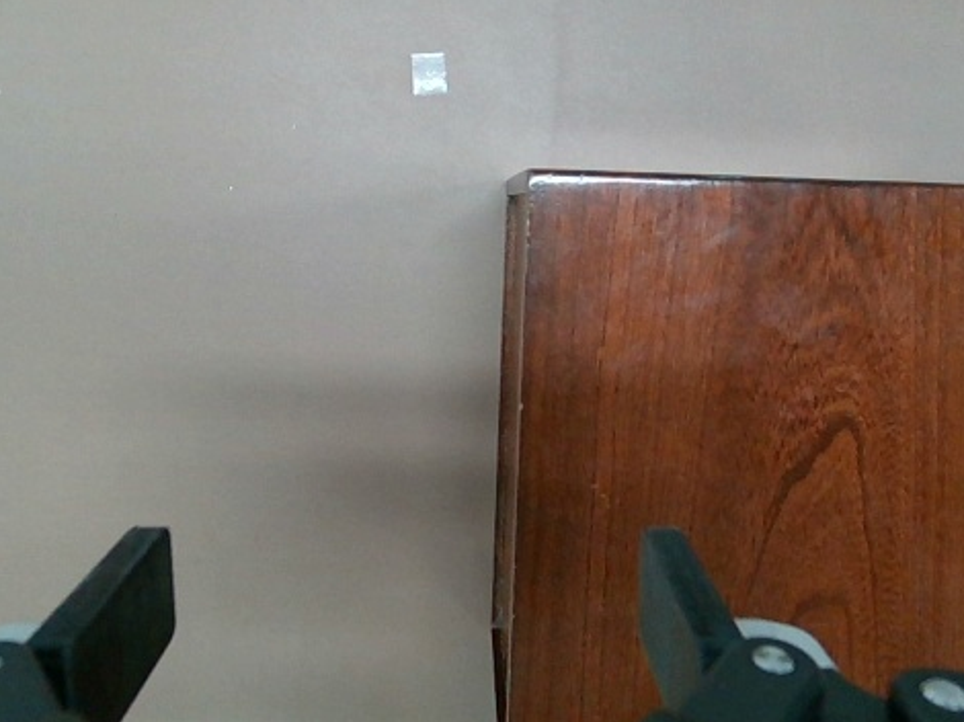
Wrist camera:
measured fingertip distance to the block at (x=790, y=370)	27cm
